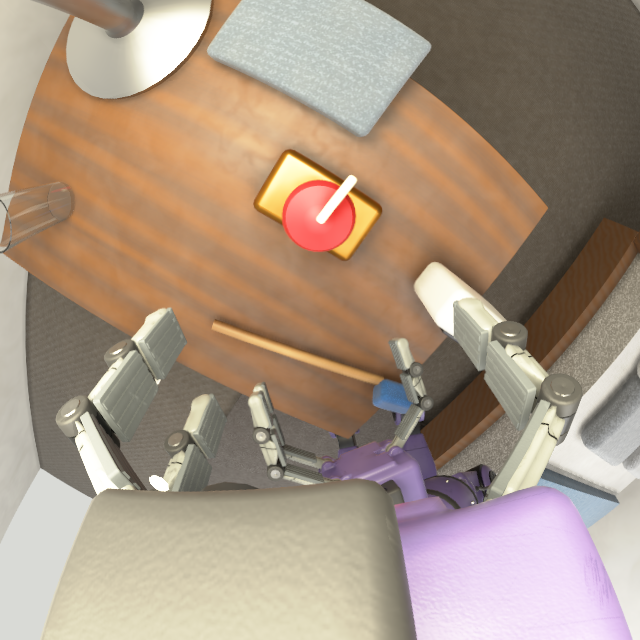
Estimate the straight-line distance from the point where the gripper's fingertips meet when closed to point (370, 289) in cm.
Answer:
27.5

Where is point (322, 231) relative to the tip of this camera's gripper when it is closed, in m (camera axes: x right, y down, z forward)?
(0.001, -0.090, 0.124)

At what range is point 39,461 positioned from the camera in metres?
2.009

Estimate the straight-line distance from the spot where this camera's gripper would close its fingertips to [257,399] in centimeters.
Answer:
12.1

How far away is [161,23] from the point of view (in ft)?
0.733

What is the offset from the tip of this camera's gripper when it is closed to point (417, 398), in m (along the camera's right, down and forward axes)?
(0.093, 0.064, 0.144)

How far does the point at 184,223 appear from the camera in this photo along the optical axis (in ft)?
1.204

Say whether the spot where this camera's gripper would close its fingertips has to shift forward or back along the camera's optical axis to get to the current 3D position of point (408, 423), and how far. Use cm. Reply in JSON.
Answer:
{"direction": "forward", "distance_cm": 14.4}

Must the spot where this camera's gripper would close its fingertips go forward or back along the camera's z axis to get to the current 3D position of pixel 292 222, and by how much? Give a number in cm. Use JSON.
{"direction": "forward", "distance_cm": 12.5}

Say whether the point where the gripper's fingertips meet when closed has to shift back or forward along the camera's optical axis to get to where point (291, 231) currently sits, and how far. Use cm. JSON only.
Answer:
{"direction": "forward", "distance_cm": 13.1}

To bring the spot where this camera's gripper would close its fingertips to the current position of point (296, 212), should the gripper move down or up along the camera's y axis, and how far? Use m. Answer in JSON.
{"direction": "up", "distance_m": 0.106}

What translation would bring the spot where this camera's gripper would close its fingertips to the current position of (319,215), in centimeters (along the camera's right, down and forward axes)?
(-0.2, -10.0, 11.1)

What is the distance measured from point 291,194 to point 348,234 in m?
0.063

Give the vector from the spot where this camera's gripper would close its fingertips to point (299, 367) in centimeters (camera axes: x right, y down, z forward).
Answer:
(-3.2, 5.8, 32.1)

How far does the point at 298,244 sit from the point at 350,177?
0.079m

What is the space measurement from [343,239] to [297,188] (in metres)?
0.062

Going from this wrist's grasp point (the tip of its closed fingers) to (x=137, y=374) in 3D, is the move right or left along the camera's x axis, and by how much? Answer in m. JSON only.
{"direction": "left", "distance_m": 0.069}

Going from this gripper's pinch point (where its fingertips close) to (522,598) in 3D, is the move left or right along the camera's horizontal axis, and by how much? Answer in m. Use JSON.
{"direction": "right", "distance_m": 0.022}

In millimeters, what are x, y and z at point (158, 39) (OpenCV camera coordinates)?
(-181, -314, 235)

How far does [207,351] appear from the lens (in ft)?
1.507
